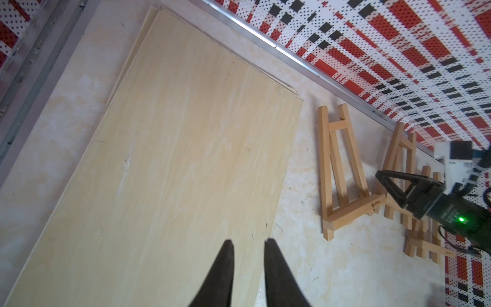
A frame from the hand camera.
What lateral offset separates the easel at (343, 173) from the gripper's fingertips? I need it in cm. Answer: 23 centimetres right.
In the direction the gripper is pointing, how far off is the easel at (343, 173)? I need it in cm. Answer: That'd be 29 centimetres.
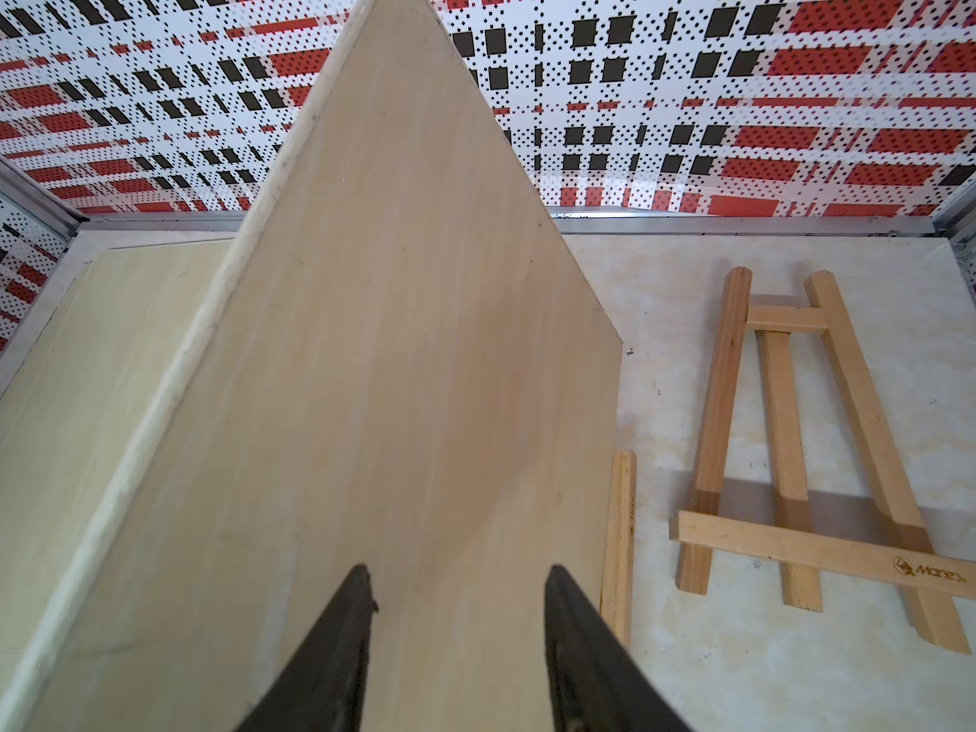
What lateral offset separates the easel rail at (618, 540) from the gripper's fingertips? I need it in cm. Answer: 12 centimetres right.
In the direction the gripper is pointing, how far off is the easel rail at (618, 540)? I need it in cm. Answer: That'd be 15 centimetres.
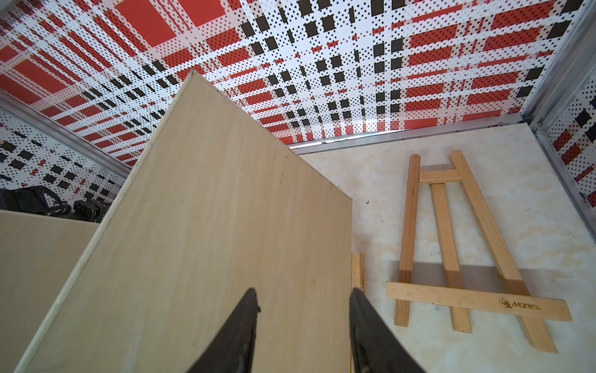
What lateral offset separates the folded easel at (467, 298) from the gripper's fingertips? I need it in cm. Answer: 22 centimetres right.
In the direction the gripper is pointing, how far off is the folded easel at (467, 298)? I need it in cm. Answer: That'd be 12 centimetres.
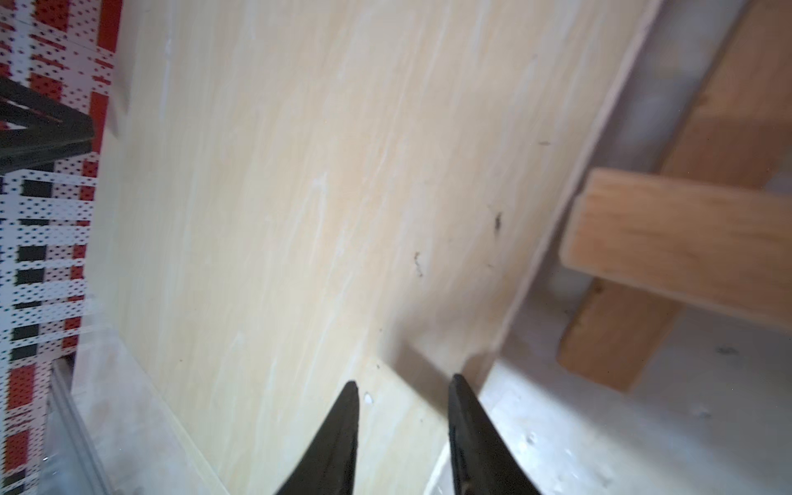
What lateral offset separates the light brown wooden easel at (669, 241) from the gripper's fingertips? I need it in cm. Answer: 5 centimetres right.
